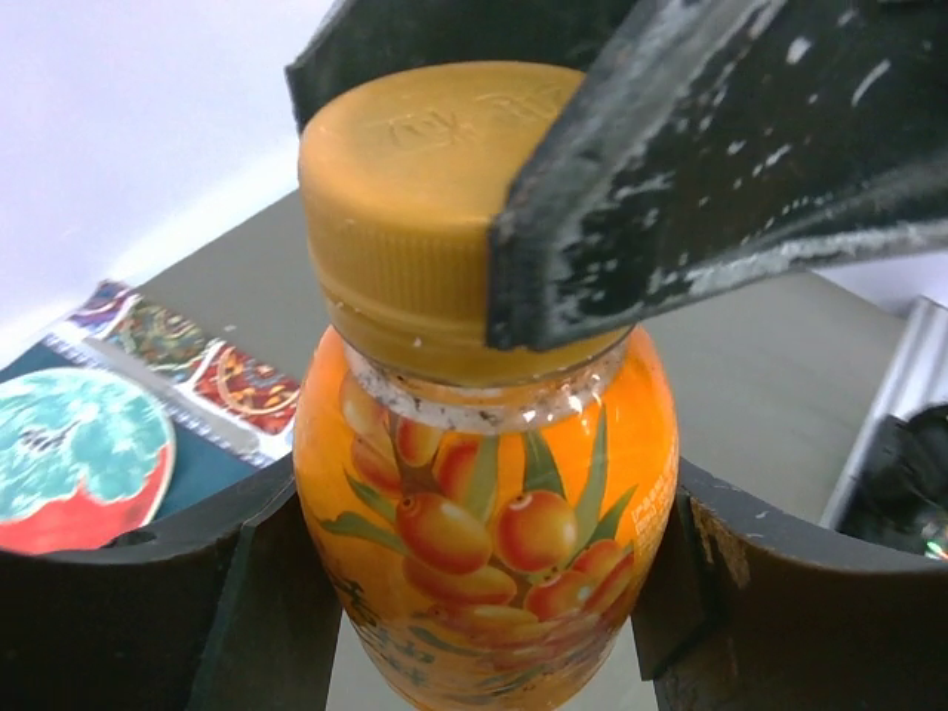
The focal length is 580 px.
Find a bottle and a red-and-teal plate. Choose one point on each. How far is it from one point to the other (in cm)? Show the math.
Bottle: pixel (489, 489), depth ≈ 7.3 cm
Red-and-teal plate: pixel (86, 440), depth ≈ 51.4 cm
Offset across the image ≈ 36.1 cm
Depth offset = 51.4 - 7.3 = 44.1 cm
Distance = sqrt(offset across the image^2 + depth offset^2) = sqrt(36.1^2 + 44.1^2) = 57.0 cm
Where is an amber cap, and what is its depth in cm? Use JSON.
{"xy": [409, 162], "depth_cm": 5.7}
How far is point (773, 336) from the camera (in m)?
0.680
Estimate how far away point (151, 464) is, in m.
0.501
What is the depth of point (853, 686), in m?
0.055
